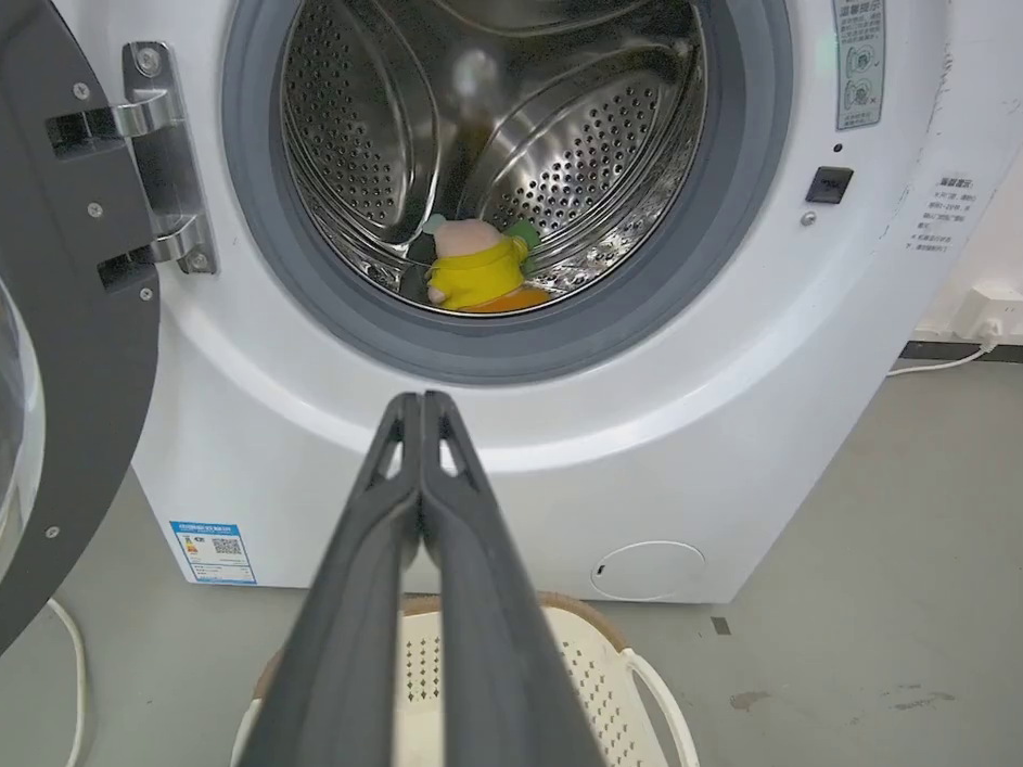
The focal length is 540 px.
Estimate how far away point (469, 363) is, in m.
0.430
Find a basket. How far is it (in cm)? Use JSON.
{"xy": [606, 665], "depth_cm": 45.3}
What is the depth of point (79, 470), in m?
0.331
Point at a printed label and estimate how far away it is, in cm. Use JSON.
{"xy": [211, 540], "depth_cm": 55.5}
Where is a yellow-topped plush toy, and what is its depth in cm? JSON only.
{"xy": [476, 269], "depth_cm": 55.8}
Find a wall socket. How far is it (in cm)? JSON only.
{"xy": [992, 302], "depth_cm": 98.0}
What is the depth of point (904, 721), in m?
0.542
